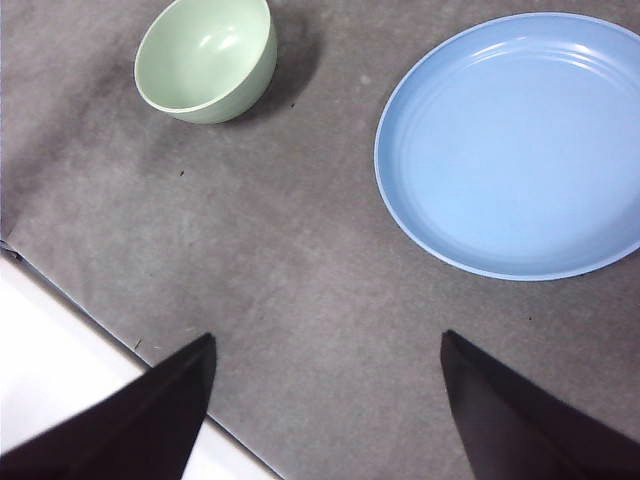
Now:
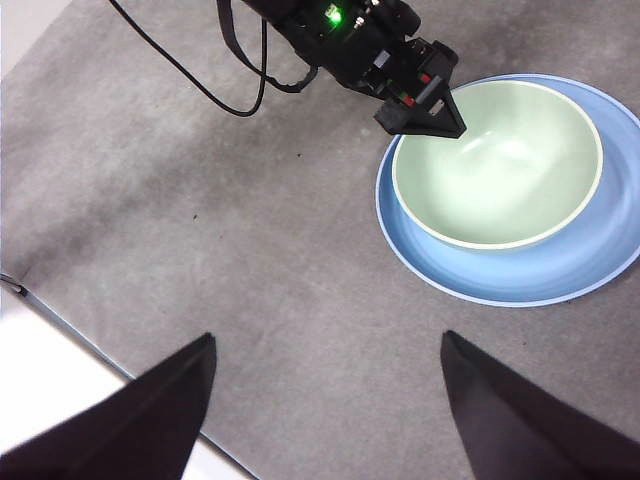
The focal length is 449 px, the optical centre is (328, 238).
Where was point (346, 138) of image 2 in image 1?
[344, 86]
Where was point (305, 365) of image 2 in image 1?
[297, 335]
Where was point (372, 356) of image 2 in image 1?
[367, 327]
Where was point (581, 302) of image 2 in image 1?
[595, 275]
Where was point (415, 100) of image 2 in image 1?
moved
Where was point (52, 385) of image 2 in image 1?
[41, 347]
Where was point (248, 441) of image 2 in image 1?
[238, 410]
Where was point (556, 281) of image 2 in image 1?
[569, 252]
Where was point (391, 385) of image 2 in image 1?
[386, 358]
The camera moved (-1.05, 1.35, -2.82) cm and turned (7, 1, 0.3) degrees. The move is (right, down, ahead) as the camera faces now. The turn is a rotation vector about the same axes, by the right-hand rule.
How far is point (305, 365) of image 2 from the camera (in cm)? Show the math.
Same point in image 1: (297, 335)
Lens distortion: small
Corrected for the turn = (297, 335) rotated by (-7, -1, -0.3) degrees = (289, 395)
Parallax in y = 395 - 365 = 30 px
Pixels from centre = 395 - 238 = 157 px
Depth = (focal length * move down - pixels from centre * move ahead) / parallax = (449 * 1.35 - 157 * (-2.82)) / 30 = (606.15 - (-442.74)) / 30 = 1048.89 / 30 = 35.0 cm
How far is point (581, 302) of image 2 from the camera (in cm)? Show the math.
Same point in image 1: (595, 275)
Lens distortion: small
Corrected for the turn = (595, 275) rotated by (-7, -1, -0.3) degrees = (589, 329)
Parallax in y = 329 - 302 = 27 px
Pixels from centre = 329 - 238 = 91 px
Depth = (focal length * move down - pixels from centre * move ahead) / parallax = (449 * 1.35 - 91 * (-2.82)) / 27 = (606.15 - (-256.62)) / 27 = 862.77 / 27 = 32.0 cm
